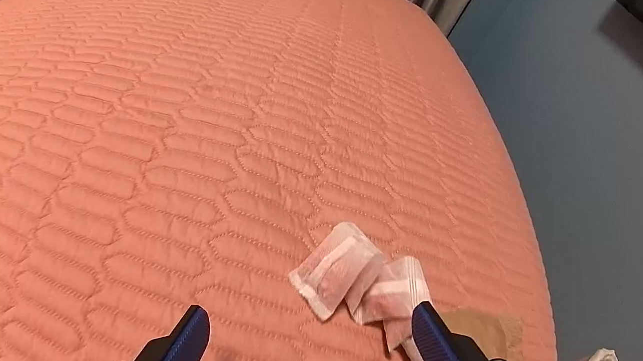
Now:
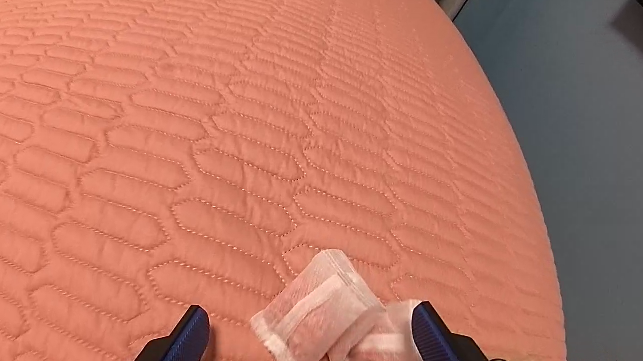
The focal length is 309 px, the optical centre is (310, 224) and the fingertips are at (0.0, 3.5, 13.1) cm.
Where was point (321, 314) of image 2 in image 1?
[342, 263]
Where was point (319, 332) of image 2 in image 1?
[341, 276]
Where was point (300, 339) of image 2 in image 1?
[327, 284]
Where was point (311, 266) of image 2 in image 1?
[332, 232]
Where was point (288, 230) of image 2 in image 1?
[312, 213]
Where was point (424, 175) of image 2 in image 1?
[417, 174]
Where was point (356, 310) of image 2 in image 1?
[367, 257]
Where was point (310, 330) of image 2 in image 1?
[334, 276]
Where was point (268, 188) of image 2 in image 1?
[295, 183]
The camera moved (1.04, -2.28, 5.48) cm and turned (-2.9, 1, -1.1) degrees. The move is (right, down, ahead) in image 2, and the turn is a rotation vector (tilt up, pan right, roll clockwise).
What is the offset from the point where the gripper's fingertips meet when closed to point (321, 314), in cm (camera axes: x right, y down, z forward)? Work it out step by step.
In image 1: (342, 263)
Lens distortion: small
With the camera's turn undone = (342, 263) rotated by (2.9, -1, 1.1) degrees = (336, 248)
Disparity in y = 248 - 314 = -66 px
Pixels from centre = 248 - 224 = 24 px
Depth = (focal length × move down - pixels from centre × move ahead) / disparity = (309 × (-2.28) - 24 × 5.48) / (-66) = (-704.52 - 131.52) / (-66) = -836.04 / (-66) = 12.7 cm
Right of the camera = (x - centre x) × depth / focal length = (321 - 310) × 12.7 / 309 = 0.5 cm
Down from the camera = (y - centre y) × depth / focal length = (314 - 224) × 12.7 / 309 = 3.7 cm
From the fingertips = (right, down, depth) - fingertips = (0.5, 3.7, 12.7) - (0.0, 3.5, 13.1) = (0.5, 0.2, -0.4) cm
If I closed now, would that point be between the fingertips? yes
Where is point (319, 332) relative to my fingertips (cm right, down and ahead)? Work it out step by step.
In image 1: (341, 276)
Lens distortion: small
With the camera's turn undone = (341, 276) rotated by (2.9, -1, 1.1) degrees = (335, 260)
Disparity in y = 260 - 332 = -72 px
Pixels from centre = 260 - 224 = 36 px
Depth = (focal length × move down - pixels from centre × move ahead) / disparity = (309 × (-2.28) - 36 × 5.48) / (-72) = (-704.52 - 197.28) / (-72) = -901.8 / (-72) = 12.5 cm
Right of the camera ≈ 0.4 cm
Down from the camera ≈ 4.6 cm
From the fingertips = (right, down, depth) - fingertips = (0.4, 4.6, 12.5) - (0.0, 3.5, 13.1) = (0.4, 1.1, -0.6) cm
If I closed now, would that point be between the fingertips? yes
